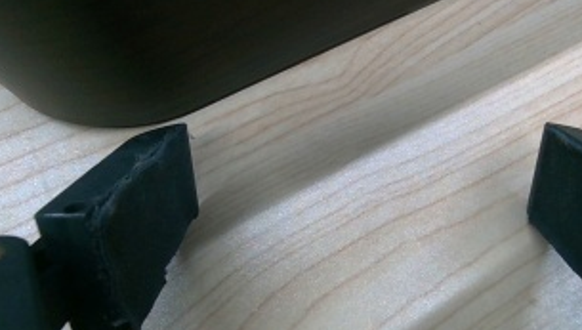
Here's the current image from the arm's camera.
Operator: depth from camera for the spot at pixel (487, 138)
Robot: Approx. 0.104 metres
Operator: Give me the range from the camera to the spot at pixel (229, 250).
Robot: Approx. 0.100 metres
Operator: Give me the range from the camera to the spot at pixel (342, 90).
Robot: Approx. 0.114 metres
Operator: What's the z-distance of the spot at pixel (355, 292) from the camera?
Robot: Approx. 0.093 metres
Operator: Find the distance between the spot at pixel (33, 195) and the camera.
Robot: Approx. 0.110 metres
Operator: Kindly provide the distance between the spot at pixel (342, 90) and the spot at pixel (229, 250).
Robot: Approx. 0.052 metres
